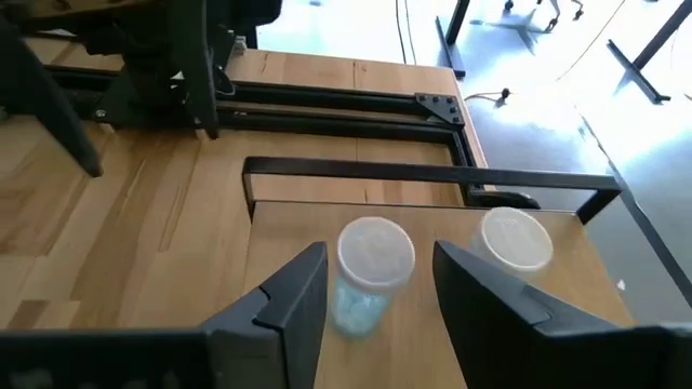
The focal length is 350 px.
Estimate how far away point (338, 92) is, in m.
0.473
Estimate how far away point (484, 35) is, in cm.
252.4
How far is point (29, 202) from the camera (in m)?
0.334
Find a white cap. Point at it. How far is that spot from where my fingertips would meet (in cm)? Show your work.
Where the fingertips would meet: at (386, 254), depth: about 10.9 cm
White cap: at (375, 253), depth: about 11.4 cm
Ahead = object depth - fingertip depth = 11.4 - 10.9 = 0.5 cm
Right of the fingertips: about -0.3 cm
Down from the fingertips: about 0.1 cm
Total distance = sqrt(ahead^2 + right^2 + down^2) = sqrt(0.5^2 + (-0.3)^2 + 0.1^2) = 0.6 cm
